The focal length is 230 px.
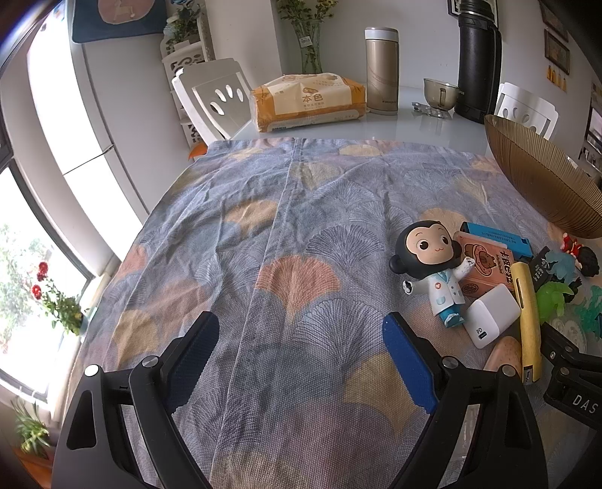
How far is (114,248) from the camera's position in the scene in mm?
933

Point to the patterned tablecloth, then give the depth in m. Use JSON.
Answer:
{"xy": [263, 233], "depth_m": 0.181}

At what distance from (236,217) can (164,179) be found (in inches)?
35.24

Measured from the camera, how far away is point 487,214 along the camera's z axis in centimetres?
17.3

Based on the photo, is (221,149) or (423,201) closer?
(423,201)

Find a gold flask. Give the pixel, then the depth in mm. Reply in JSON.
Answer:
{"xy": [382, 71], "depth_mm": 324}

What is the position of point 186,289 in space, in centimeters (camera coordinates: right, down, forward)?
(-8.0, 2.7, 15.2)

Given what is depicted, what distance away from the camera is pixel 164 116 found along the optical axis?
756mm

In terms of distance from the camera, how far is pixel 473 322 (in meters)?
0.10

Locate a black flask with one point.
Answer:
(478, 60)

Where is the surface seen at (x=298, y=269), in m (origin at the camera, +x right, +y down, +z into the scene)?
(0.000, 0.012, 0.155)

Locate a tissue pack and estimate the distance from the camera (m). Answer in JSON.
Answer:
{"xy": [307, 101], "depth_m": 0.318}

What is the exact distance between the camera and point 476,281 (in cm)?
11.3

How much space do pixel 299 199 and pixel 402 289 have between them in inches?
4.66

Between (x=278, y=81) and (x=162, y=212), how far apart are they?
31.0cm

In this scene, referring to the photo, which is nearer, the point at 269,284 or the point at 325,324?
the point at 325,324

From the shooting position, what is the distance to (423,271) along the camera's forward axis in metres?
0.12

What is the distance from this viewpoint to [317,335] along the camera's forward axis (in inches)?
4.84

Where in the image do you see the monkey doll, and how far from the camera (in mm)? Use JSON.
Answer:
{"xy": [432, 263], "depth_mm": 115}

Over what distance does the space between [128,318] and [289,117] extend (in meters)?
0.35

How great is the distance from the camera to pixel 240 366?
0.370ft

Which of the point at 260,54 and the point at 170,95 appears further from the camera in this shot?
the point at 170,95
